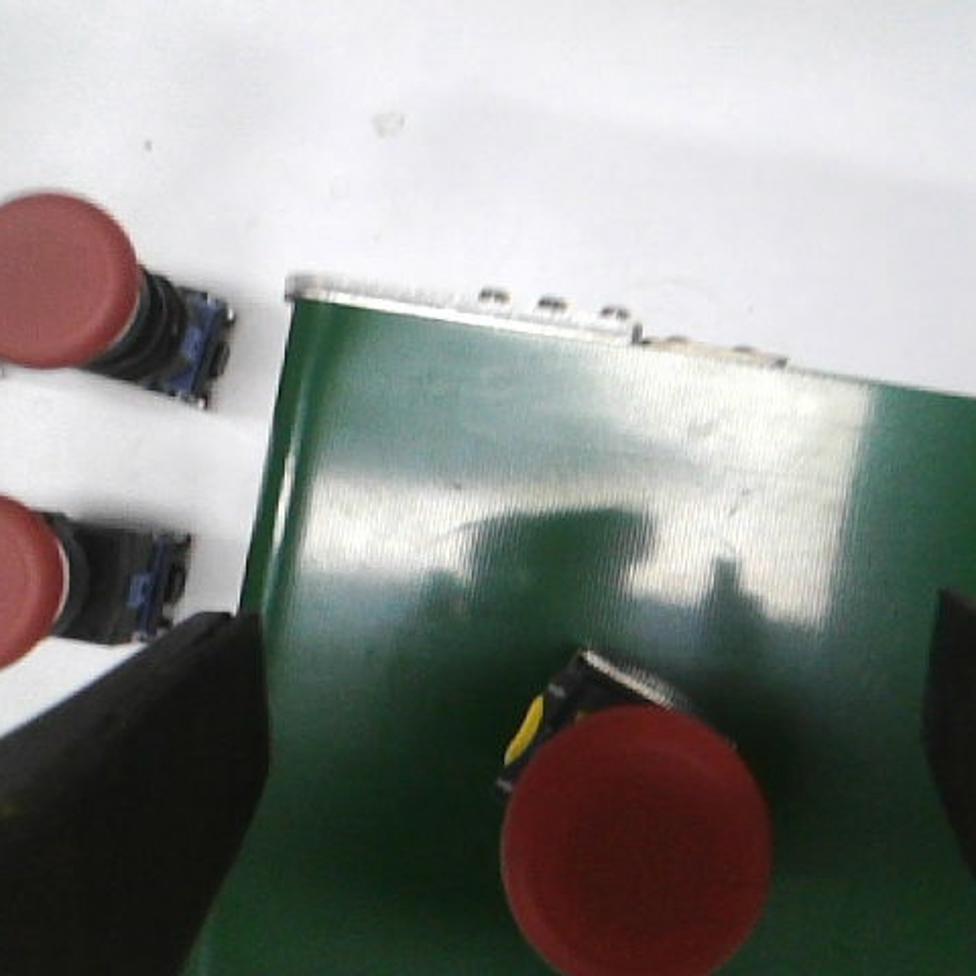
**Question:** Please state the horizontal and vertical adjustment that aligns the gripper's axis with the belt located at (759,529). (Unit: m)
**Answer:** 0.04 meters right / 0.02 meters down

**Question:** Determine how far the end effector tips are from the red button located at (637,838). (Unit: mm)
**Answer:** around 37 millimeters

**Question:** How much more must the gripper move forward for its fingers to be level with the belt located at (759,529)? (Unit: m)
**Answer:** around 0.10 meters

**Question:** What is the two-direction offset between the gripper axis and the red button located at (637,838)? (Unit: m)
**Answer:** 0.01 meters right / 0.03 meters down

